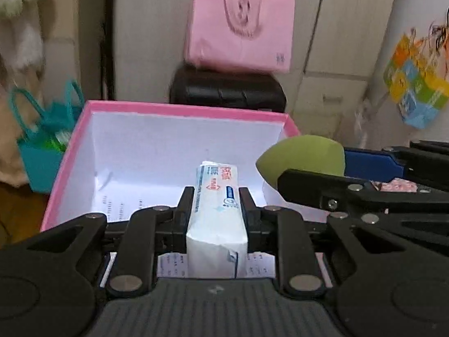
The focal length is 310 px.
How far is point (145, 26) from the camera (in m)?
0.952
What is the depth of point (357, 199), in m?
0.118
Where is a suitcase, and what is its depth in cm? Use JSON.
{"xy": [228, 89], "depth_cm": 89.9}
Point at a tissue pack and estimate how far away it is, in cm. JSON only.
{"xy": [216, 218], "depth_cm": 10.5}
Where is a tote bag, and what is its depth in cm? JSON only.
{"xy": [243, 33], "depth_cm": 88.6}
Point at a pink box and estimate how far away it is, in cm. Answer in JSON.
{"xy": [68, 153], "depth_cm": 21.8}
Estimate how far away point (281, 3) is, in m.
0.884
